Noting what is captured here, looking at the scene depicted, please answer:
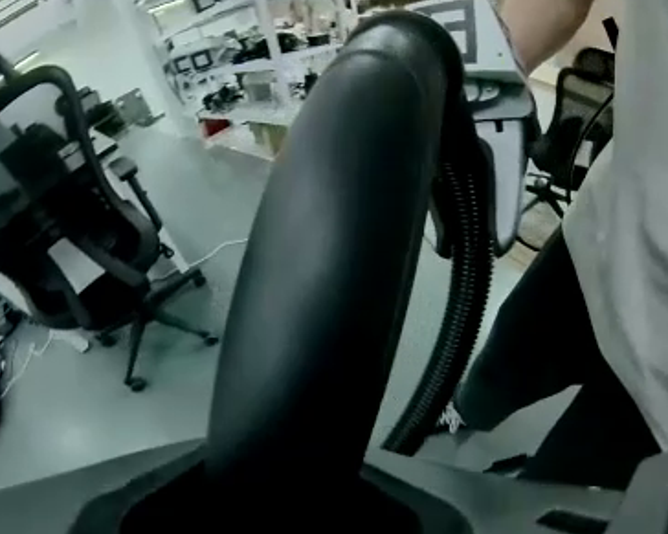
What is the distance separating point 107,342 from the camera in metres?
1.068

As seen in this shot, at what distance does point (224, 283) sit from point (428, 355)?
0.990 metres

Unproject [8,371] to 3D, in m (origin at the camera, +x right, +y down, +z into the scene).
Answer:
(-2.109, 0.642, 0.950)

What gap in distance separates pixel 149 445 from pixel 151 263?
72.7 cm

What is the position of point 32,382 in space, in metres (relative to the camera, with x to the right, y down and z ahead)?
(-1.716, 0.639, 0.914)

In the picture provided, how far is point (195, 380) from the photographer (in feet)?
3.193

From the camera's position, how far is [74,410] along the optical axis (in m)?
0.842

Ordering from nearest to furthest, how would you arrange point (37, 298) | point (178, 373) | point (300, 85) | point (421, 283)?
point (37, 298)
point (178, 373)
point (421, 283)
point (300, 85)

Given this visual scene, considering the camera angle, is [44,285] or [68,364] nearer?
[44,285]

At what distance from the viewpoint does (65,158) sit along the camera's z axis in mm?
469

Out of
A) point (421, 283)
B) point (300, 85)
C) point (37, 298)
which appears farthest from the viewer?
point (300, 85)

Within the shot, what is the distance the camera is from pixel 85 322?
61.7 centimetres

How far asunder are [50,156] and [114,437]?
1095mm

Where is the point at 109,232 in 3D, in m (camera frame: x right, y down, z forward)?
(-0.668, -0.128, 0.669)

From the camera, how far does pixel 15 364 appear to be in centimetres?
98.9

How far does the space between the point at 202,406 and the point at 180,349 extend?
30.7 centimetres

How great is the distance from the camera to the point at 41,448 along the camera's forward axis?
684mm

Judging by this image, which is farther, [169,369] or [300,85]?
[300,85]

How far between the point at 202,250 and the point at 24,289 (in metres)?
1.040

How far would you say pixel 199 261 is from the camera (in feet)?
4.777

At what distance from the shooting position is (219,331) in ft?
3.710

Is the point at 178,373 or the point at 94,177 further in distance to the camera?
the point at 178,373

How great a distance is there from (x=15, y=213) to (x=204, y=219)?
4.451 feet
